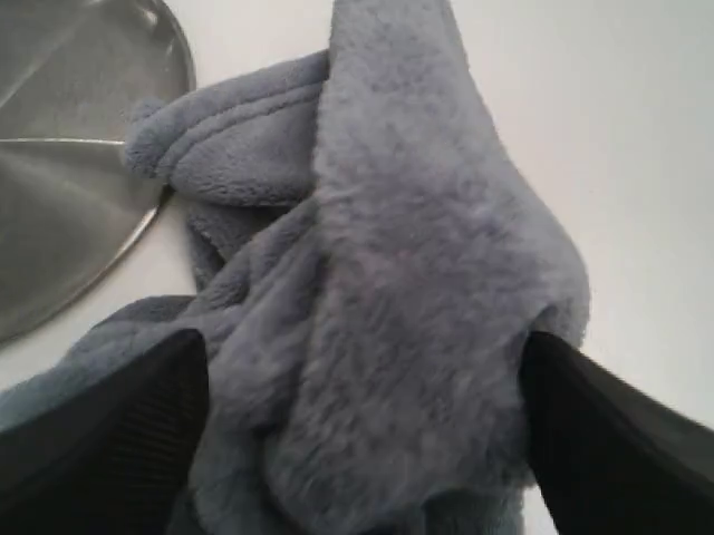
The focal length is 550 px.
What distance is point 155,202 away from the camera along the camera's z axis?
0.267 m

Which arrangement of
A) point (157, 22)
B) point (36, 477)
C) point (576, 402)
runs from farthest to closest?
point (157, 22) > point (576, 402) > point (36, 477)

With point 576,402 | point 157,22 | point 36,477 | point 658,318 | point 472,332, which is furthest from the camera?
point 157,22

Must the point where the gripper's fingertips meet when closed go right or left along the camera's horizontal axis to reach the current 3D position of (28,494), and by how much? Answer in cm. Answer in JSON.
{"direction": "left", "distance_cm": 3.6}

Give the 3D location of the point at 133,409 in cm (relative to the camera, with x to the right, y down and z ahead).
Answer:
(-3.4, 2.5, 8.5)

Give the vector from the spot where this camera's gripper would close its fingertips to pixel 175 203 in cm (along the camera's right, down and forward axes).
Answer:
(-8.9, -5.4, 14.8)

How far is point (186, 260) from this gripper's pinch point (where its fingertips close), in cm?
15.9

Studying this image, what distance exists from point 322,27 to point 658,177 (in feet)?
0.615

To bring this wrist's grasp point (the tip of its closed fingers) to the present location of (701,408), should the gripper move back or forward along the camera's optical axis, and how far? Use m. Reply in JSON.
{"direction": "forward", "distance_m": 0.093}

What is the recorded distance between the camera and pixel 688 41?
28.1cm

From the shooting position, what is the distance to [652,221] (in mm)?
245

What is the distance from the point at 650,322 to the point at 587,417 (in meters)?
0.162

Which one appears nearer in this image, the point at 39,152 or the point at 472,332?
the point at 472,332

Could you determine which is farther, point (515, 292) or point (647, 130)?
point (647, 130)

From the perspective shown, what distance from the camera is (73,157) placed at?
28.4cm

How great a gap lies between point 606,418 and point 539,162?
19.7cm

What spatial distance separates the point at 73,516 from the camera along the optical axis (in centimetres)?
6.7

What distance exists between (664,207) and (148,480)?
0.238 metres

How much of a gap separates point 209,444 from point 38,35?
0.297 m

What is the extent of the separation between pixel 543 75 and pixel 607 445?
23.6cm

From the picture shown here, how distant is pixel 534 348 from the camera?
0.110m

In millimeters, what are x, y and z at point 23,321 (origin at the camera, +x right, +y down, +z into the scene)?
(-129, 29, 216)

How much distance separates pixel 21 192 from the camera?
0.915 ft

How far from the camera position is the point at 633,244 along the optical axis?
0.242 metres

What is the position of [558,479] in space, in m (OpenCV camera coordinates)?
(0.037, 0.042, 0.100)

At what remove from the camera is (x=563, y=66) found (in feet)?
0.923

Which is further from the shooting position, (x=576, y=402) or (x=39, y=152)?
(x=39, y=152)
